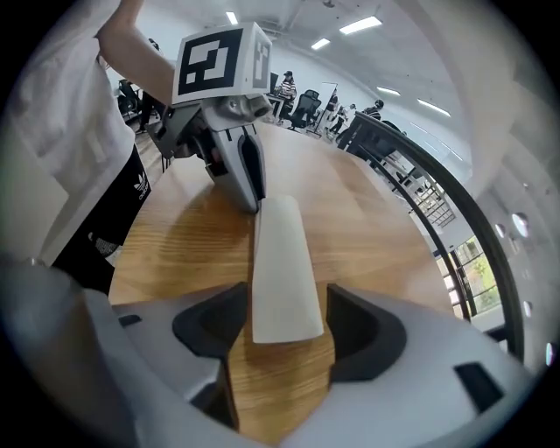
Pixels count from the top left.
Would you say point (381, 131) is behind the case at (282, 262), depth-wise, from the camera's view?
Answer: Yes.
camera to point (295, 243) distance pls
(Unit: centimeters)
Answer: About 15.0 cm.
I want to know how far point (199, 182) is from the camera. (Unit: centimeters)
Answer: About 18.2 cm.
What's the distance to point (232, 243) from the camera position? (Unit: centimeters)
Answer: About 14.4 cm.
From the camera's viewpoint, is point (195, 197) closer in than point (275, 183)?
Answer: Yes.
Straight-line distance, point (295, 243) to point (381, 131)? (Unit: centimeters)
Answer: About 102.5 cm.
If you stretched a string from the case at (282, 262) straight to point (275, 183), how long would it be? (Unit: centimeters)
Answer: About 15.7 cm.
